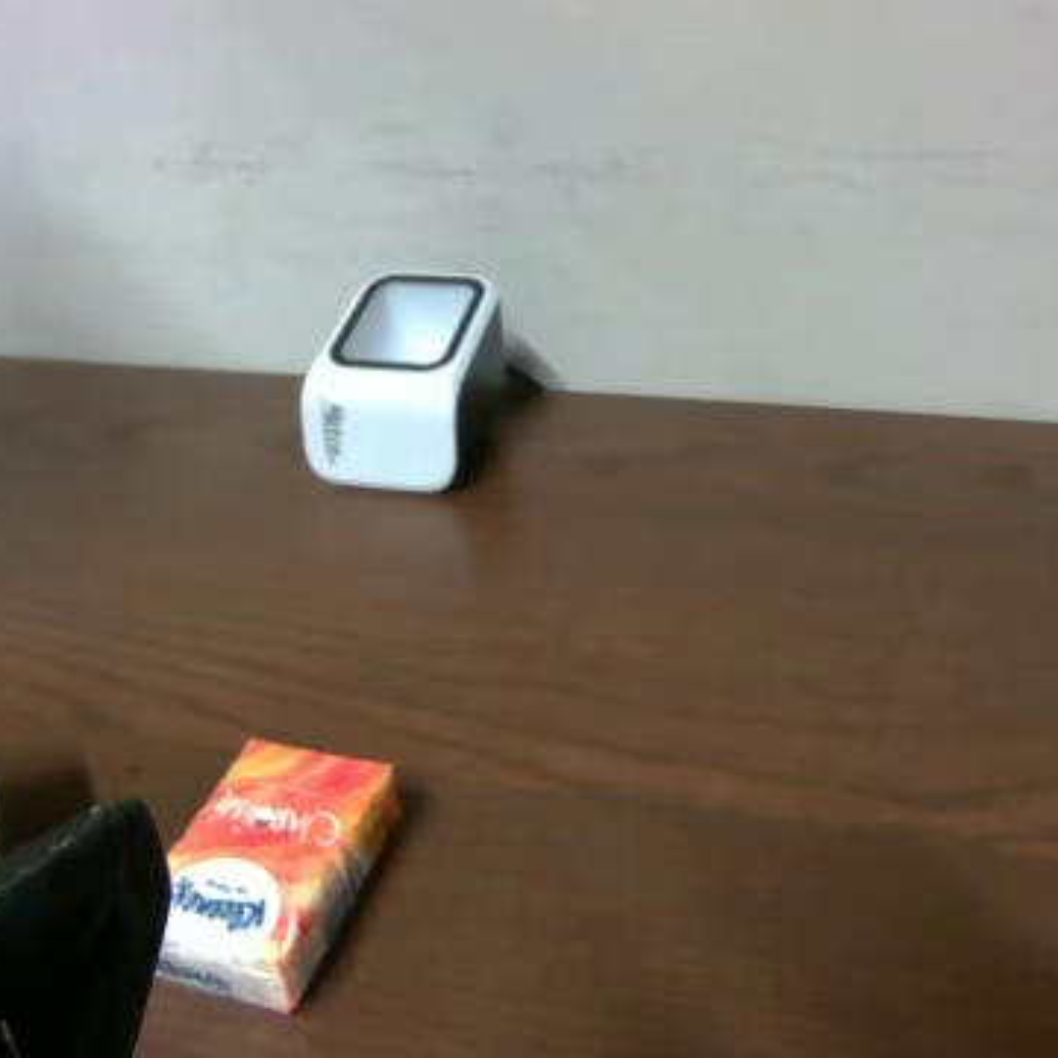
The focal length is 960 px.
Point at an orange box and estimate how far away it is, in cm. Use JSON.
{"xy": [277, 847], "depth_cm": 27.3}
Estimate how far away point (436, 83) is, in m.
0.559
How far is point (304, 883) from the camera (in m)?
0.265
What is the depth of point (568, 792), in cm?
32.9
